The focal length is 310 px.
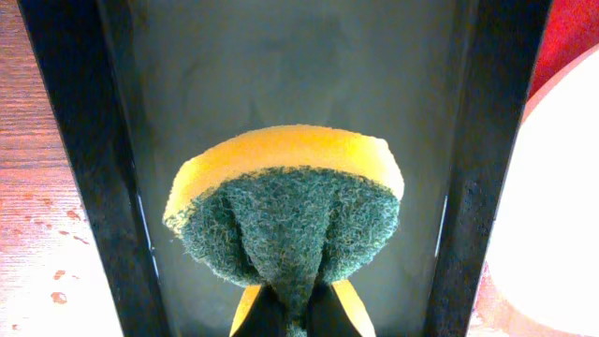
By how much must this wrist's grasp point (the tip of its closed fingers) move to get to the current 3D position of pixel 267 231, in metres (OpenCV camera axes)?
(-0.007, -0.020, -0.026)

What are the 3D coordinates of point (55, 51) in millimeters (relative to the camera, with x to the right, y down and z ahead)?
(-98, -47, 120)

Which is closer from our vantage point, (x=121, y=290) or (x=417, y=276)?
(x=121, y=290)

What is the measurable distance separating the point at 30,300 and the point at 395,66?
282mm

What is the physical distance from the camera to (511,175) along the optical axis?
6.56 inches

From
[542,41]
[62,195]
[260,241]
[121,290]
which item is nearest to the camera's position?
[260,241]

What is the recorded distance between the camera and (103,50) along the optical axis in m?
0.144

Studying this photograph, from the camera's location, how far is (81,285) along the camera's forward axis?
20.6cm

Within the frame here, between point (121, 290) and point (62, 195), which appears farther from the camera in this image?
point (62, 195)

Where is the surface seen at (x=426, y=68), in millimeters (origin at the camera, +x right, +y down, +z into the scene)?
(62, -49, 149)

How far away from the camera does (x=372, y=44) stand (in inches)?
5.73

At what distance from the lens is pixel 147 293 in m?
0.182

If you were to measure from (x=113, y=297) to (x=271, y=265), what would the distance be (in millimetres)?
129

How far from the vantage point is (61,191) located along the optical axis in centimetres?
18.1

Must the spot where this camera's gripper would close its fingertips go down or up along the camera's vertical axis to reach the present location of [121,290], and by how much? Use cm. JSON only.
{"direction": "down", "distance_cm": 3.1}

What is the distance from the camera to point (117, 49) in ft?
0.483

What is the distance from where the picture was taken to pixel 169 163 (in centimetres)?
16.8

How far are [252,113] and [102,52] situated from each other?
7.6 centimetres

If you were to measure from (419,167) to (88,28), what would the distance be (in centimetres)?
17.5

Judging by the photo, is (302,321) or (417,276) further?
(417,276)

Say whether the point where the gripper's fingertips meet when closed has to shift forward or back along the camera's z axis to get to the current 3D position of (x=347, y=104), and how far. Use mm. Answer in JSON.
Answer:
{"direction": "forward", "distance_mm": 61}

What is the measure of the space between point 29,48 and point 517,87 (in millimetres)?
229

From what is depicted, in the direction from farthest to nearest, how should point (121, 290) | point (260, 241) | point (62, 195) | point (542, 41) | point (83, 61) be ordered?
point (62, 195)
point (121, 290)
point (83, 61)
point (542, 41)
point (260, 241)

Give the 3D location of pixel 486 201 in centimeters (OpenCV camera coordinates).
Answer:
(8.9, 1.5, 14.4)

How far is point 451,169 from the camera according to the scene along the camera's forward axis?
6.52 inches

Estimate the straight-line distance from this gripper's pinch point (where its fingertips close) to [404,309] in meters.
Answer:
0.143

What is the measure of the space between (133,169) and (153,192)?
0.054 ft
